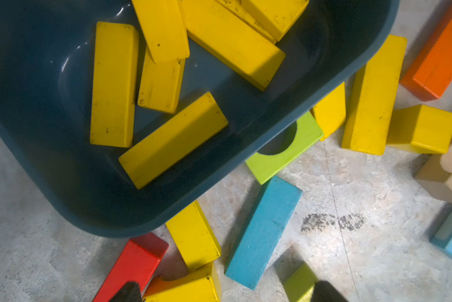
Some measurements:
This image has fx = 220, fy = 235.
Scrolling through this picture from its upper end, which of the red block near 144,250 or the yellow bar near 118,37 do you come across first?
the yellow bar
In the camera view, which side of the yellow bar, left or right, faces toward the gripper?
right
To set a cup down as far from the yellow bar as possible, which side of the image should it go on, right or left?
right
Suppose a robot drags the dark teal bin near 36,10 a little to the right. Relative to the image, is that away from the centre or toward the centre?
toward the centre
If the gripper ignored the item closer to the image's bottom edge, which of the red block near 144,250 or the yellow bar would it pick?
the yellow bar
